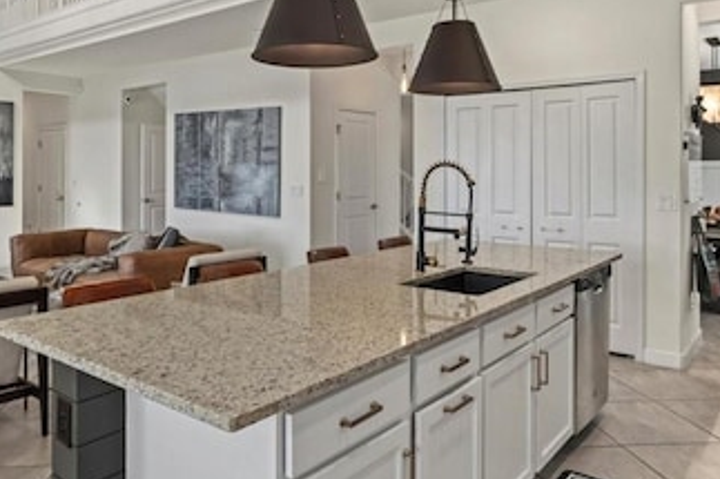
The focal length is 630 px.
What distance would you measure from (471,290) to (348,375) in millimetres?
1700

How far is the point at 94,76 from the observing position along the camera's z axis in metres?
8.46

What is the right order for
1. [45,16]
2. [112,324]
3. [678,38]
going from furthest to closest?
1. [45,16]
2. [678,38]
3. [112,324]

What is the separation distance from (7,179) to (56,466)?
7524mm

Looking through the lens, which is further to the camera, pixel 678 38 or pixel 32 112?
pixel 32 112

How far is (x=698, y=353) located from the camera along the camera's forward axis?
4.98 meters

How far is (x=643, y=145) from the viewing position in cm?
450

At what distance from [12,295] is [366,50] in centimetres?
205

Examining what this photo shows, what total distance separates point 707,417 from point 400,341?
2.71 metres

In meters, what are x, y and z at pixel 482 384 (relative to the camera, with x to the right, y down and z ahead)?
(0.39, 0.47, 2.19)

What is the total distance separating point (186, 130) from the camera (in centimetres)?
728

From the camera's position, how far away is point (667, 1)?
4300 mm

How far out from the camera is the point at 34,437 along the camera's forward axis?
313cm

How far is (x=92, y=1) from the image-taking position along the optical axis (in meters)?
5.84

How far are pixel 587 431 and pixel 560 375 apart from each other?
0.72 m

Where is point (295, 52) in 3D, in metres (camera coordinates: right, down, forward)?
(-0.25, -0.71, 2.30)

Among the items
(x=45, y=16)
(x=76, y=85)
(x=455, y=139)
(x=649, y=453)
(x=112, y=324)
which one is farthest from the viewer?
(x=76, y=85)

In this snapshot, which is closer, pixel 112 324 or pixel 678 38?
pixel 112 324

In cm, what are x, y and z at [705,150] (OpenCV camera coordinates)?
(447, -122, 864)

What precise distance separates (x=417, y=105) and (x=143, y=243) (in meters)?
2.87

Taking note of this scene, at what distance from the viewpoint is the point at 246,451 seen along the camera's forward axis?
4.64ft

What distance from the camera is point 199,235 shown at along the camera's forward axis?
7.33m

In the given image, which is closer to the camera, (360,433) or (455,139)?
(360,433)
